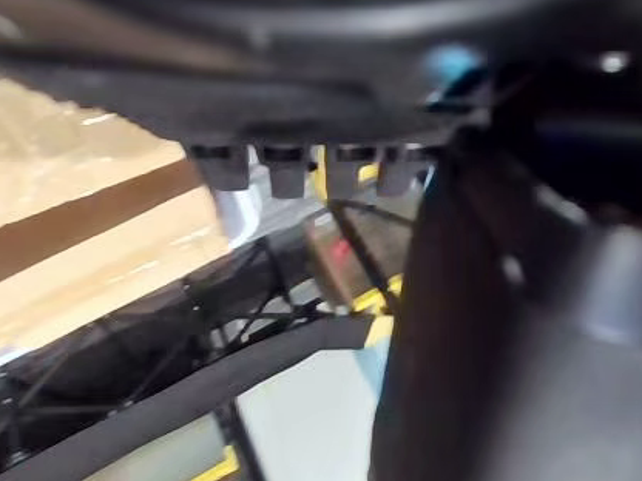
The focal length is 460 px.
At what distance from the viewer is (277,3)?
1.77 inches

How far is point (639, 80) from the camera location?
0.052 meters

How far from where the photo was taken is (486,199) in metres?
0.052

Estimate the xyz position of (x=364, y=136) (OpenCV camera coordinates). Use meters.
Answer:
(0.007, -0.016, 0.072)

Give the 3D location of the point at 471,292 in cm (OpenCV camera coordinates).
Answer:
(1.7, 0.6, 5.3)

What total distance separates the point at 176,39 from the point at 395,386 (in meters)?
0.056

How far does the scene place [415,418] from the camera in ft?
0.209

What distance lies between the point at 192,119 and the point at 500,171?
0.042 metres

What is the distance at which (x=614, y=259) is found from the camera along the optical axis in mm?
43

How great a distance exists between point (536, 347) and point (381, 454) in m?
0.037

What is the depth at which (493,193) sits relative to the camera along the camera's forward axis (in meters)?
0.052

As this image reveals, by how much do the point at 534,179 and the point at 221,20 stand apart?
0.036 m

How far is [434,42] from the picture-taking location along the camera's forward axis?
0.157 ft

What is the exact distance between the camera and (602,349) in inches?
1.80

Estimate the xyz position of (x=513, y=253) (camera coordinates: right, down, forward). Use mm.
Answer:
(20, 1, 48)

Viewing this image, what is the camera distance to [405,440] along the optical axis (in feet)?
0.218

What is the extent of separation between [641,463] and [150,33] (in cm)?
6.8
